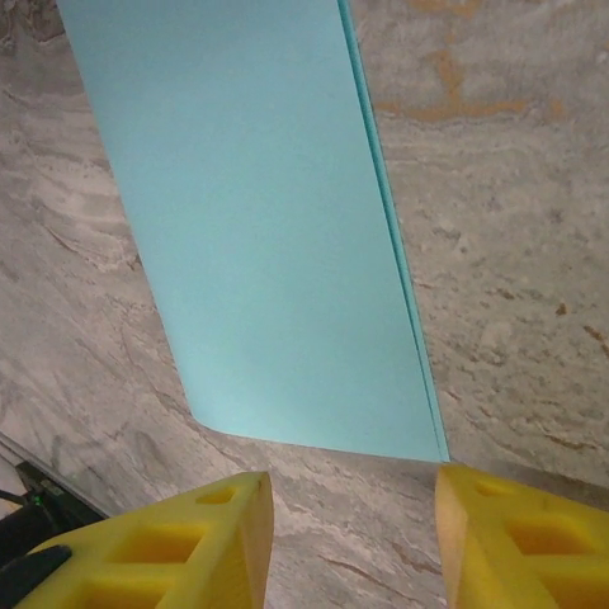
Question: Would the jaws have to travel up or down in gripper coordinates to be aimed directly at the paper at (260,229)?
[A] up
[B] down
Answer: A

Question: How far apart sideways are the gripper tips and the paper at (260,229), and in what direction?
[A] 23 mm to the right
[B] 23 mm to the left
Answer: B

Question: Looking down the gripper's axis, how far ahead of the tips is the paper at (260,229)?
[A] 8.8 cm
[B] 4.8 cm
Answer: B

